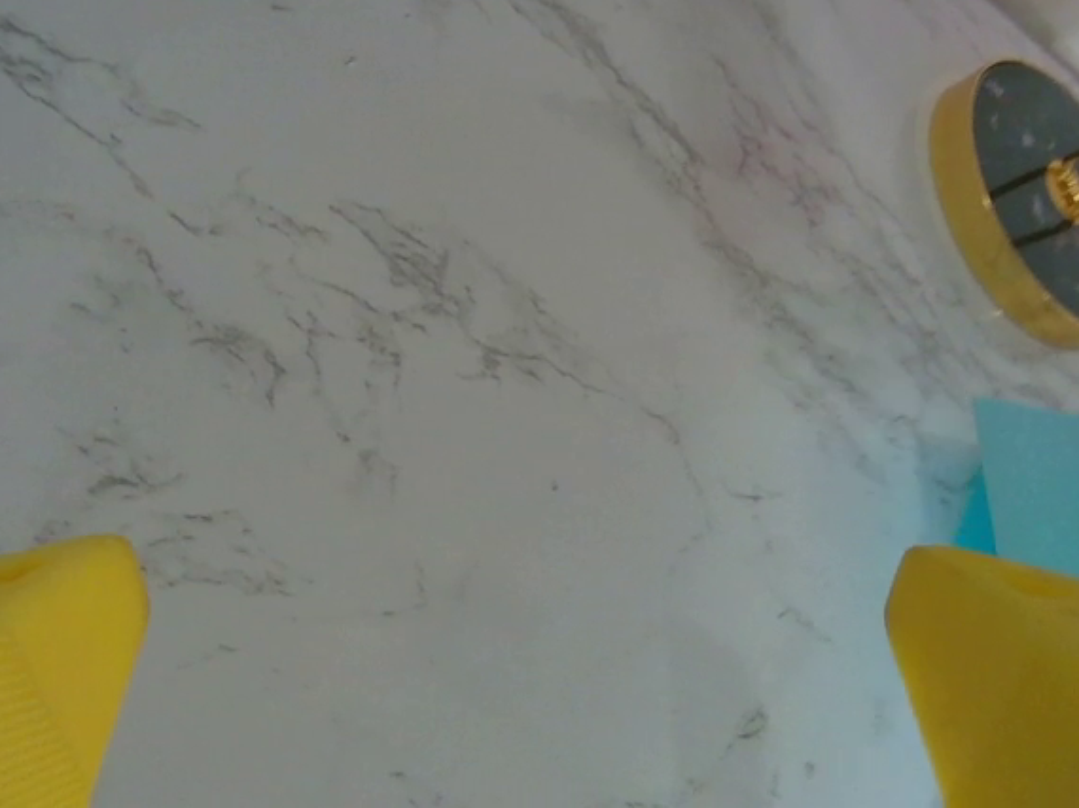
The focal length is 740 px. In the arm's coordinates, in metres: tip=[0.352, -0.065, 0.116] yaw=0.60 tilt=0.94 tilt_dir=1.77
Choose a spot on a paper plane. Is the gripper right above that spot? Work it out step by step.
Paper plane: pixel (1051, 496)
Where the gripper would land: (317, 587)
Gap right in the picture ≈ 0.236 m
Gap up in the picture ≈ 0.033 m
Picture right, in the arm's axes = (cos(yaw), sin(yaw)) = (cos(0.60), sin(0.60)) = (0.825, 0.565)
Picture up, in the arm's axes = (-sin(yaw), cos(yaw)) = (-0.565, 0.825)
Move = gap right * picture right + gap up * picture up = 0.236 * (0.825, 0.565) + 0.033 * (-0.565, 0.825) = (0.176, 0.161) m
Goal = tip + move = (0.352, -0.065) + (0.176, 0.161) = (0.528, 0.096) m
Length of the move = sqrt(0.176^2 + 0.161^2) = 0.239 m
Lined up (within 0.02 m)? 0.239 >= 0.02, so no
